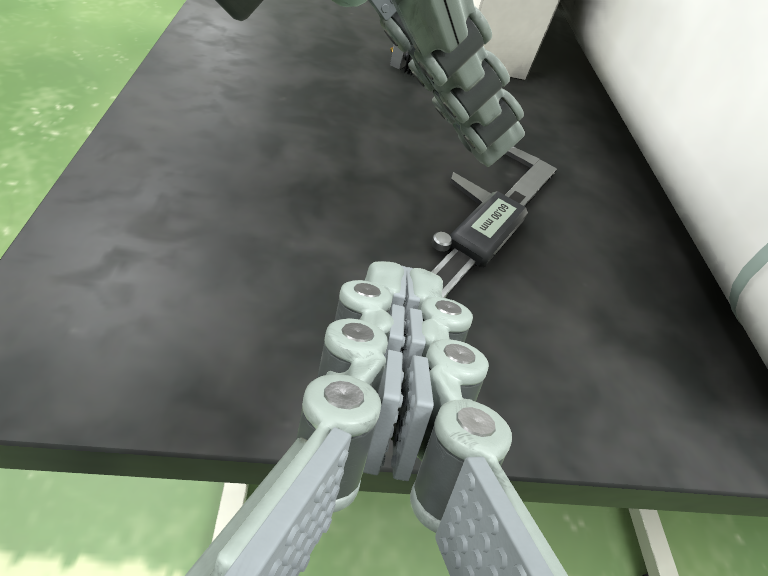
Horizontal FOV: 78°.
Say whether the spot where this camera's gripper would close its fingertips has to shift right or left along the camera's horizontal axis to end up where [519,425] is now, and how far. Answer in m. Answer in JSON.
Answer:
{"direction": "right", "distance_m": 0.061}

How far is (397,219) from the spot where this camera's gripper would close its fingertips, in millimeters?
169

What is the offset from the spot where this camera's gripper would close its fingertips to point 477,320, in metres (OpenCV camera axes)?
(0.048, 0.009, 0.118)

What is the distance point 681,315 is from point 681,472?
0.110 meters

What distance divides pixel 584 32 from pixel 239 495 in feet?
3.130

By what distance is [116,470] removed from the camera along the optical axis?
8.16 inches

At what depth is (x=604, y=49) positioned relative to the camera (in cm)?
40.9

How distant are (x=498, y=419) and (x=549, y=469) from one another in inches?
5.82

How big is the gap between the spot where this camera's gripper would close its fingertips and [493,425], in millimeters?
63

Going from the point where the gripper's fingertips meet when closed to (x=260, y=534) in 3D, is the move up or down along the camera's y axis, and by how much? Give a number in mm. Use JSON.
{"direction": "down", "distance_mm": 23}

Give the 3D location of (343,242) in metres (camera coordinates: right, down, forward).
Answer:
(-0.025, -0.028, 0.287)

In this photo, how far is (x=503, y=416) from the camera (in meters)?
0.232

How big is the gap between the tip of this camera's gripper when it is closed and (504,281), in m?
0.158

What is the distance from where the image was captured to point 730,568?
43.58 inches

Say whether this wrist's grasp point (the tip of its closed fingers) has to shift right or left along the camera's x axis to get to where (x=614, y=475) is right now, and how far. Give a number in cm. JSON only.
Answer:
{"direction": "right", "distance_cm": 10.4}

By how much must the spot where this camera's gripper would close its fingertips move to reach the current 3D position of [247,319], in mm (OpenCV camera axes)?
(-74, 7, 91)

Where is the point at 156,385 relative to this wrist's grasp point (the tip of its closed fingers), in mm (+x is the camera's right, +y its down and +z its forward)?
(-106, 34, 61)

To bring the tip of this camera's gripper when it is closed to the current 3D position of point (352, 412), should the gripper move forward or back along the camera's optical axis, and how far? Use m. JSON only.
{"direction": "back", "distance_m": 0.063}

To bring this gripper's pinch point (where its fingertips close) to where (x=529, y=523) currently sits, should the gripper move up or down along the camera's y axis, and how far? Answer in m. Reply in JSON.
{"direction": "down", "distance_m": 0.027}

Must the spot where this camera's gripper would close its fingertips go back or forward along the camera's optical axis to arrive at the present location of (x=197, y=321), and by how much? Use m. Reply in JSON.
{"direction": "forward", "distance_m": 0.085}
